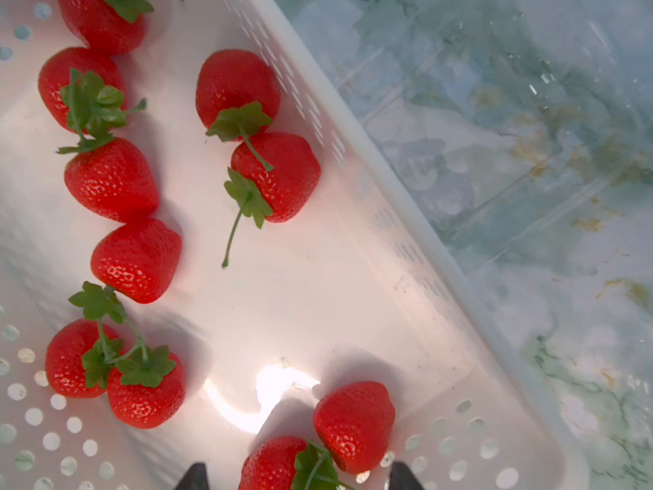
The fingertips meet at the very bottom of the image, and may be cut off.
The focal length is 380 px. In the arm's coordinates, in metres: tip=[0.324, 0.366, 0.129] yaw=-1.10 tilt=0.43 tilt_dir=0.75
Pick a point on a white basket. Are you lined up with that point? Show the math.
White basket: pixel (343, 298)
Spot straight below the gripper: (311, 357)
Error right in the picture ≈ 0.017 m
Error up in the picture ≈ 0.031 m
Picture right, in the arm's axes = (cos(yaw), sin(yaw)) = (cos(-1.10), sin(-1.10)) = (0.454, -0.891)
Picture up, in the arm's axes = (-sin(yaw), cos(yaw)) = (0.891, 0.454)
Move = error right × picture right + error up × picture up = 0.017 × (0.454, -0.891) + 0.031 × (0.891, 0.454) = (0.035, -0.001) m
New position = tip + move = (0.324, 0.366) + (0.035, -0.001) = (0.359, 0.365) m
Distance to move = √(0.035² + (-0.001)²) = 0.035 m
Lined up (within 0.02 m)? 0.035 ≥ 0.02, so no
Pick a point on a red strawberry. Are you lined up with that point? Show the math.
Red strawberry: pixel (137, 254)
Spot straight below the gripper: (311, 357)
Error right in the picture ≈ -0.088 m
Error up in the picture ≈ 0.053 m
Picture right, in the arm's axes = (cos(yaw), sin(yaw)) = (cos(-1.10), sin(-1.10)) = (0.454, -0.891)
Picture up, in the arm's axes = (-sin(yaw), cos(yaw)) = (0.891, 0.454)
Move = error right × picture right + error up × picture up = -0.088 × (0.454, -0.891) + 0.053 × (0.891, 0.454) = (0.007, 0.102) m
New position = tip + move = (0.324, 0.366) + (0.007, 0.102) = (0.331, 0.468) m
Distance to move = √(0.007² + 0.102²) = 0.102 m
Lined up (within 0.02 m)? 0.102 ≥ 0.02, so no
